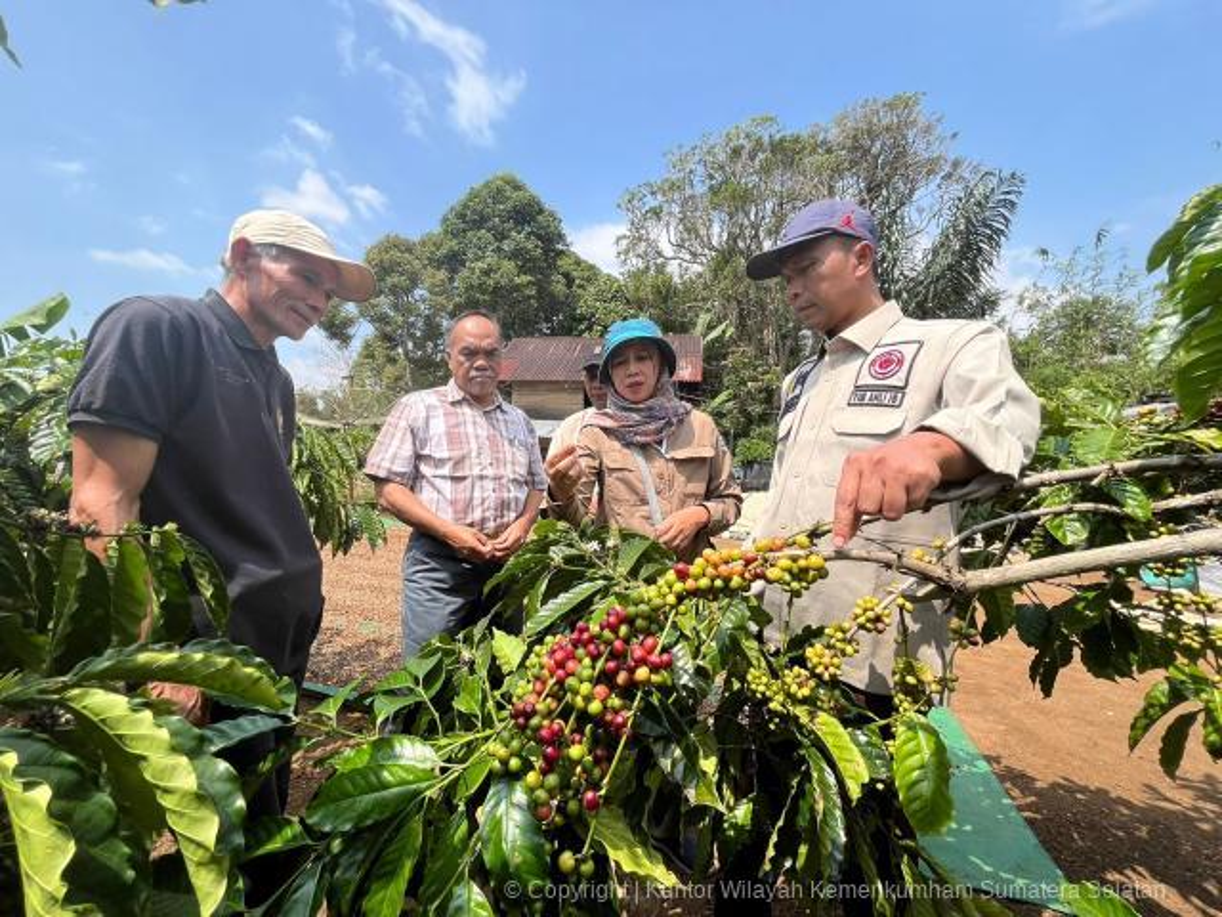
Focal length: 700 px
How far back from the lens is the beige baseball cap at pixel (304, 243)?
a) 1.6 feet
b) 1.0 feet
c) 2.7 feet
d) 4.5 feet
d)
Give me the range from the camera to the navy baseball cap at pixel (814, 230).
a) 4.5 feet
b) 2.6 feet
a)
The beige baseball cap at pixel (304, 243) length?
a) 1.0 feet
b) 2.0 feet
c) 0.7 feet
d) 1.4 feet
a)
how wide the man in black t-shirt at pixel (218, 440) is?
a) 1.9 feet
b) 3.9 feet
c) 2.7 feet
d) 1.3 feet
d)
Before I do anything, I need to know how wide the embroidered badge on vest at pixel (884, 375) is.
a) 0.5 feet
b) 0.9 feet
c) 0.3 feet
c)
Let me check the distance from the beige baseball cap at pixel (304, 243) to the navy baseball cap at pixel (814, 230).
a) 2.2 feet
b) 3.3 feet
b)
